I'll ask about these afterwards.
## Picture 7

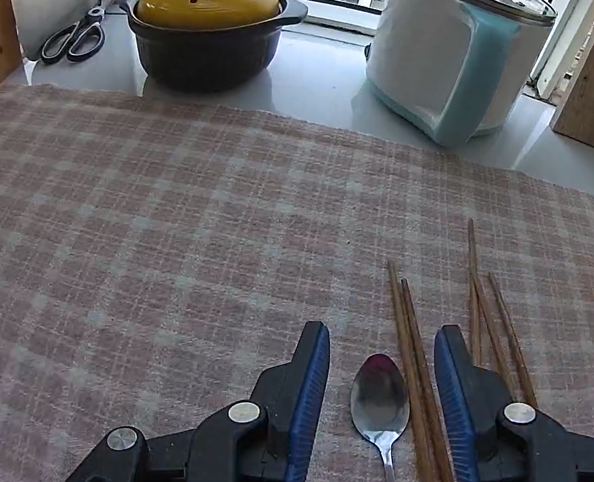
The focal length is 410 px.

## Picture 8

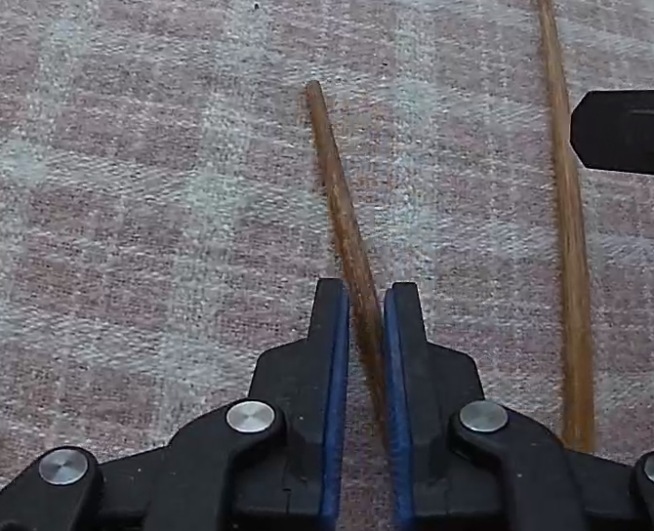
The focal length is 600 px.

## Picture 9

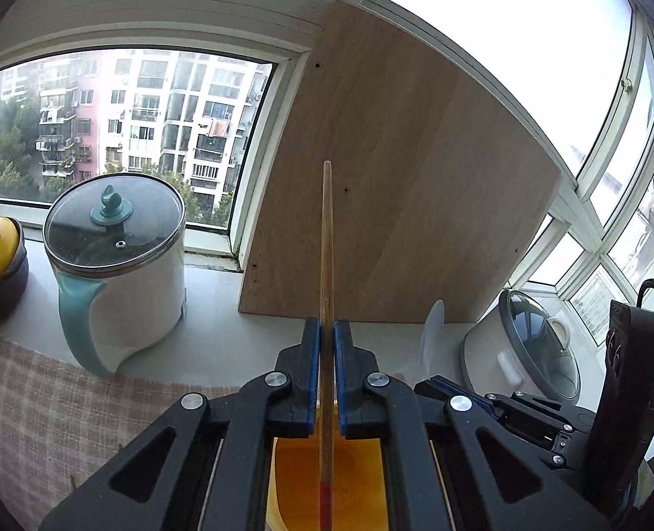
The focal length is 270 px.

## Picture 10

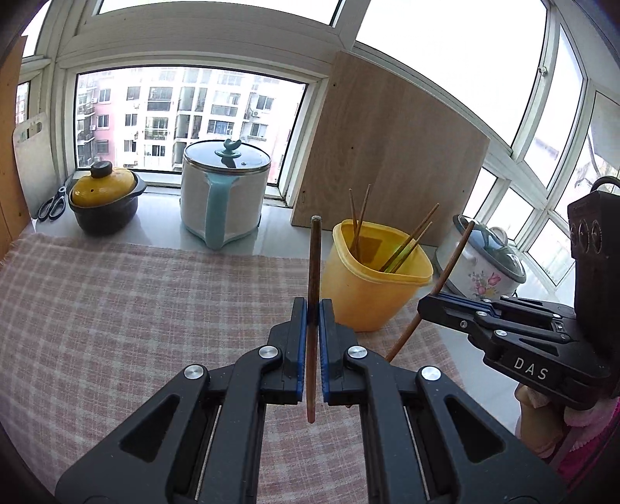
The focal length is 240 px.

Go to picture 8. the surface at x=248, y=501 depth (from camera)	7.6 cm
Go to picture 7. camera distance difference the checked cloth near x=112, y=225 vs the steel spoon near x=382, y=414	6.6 cm
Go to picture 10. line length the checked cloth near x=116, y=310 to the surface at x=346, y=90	56.4 cm
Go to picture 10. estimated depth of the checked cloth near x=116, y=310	24.5 cm
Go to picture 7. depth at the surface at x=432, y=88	33.2 cm
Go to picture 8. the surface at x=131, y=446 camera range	11.8 cm
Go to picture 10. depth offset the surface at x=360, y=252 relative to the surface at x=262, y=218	-15.5 cm
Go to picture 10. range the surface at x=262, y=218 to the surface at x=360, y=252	25.6 cm
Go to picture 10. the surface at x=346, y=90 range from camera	41.4 cm
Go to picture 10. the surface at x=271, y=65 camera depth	39.3 cm
